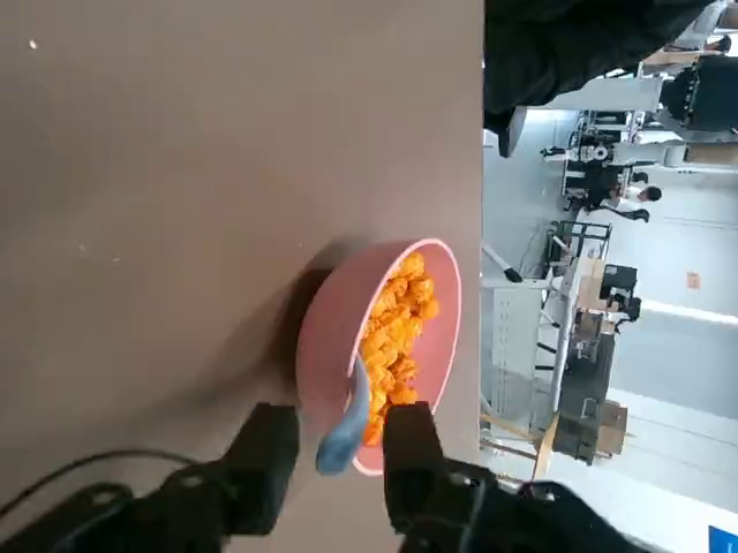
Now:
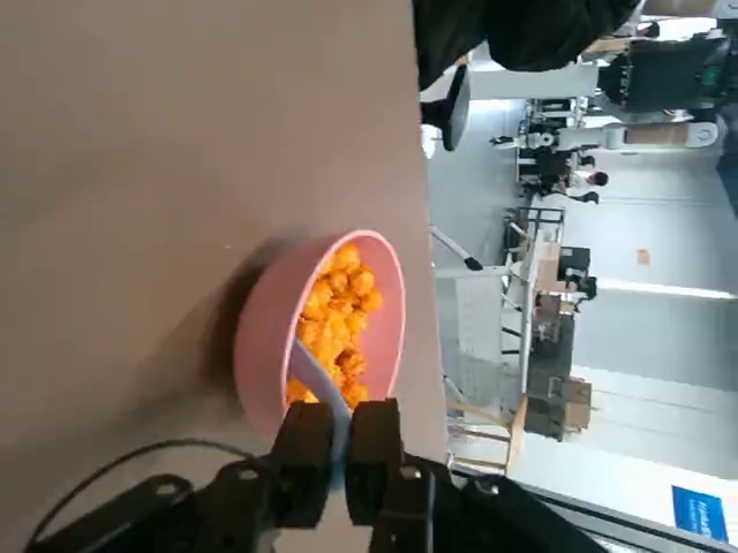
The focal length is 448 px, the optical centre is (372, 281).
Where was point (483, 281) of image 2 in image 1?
[522, 294]
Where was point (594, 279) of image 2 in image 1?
[638, 300]
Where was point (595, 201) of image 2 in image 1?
[645, 219]
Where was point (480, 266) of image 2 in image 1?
[519, 278]
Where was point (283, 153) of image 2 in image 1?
[355, 158]
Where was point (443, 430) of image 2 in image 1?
[476, 441]
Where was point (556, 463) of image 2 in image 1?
[583, 487]
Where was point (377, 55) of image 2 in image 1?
[448, 64]
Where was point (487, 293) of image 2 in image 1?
[524, 306]
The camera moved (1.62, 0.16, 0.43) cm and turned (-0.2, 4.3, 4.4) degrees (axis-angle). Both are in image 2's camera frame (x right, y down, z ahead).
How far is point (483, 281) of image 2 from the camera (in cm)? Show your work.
In image 1: (522, 294)
Lens distortion: small
Corrected for the turn = (522, 294) rotated by (0.2, -4.3, -4.4) degrees = (486, 282)
Disparity in x = 486 - 483 = 3 px, too small to triangulate
Depth by eye ≈ 241.1 cm
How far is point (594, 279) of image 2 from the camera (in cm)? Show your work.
In image 1: (638, 300)
Lens distortion: small
Corrected for the turn = (638, 300) rotated by (0.2, -4.3, -4.4) degrees = (595, 279)
Disparity in x = 595 - 594 = 1 px, too small to triangulate
Depth by eye ≈ 461.4 cm
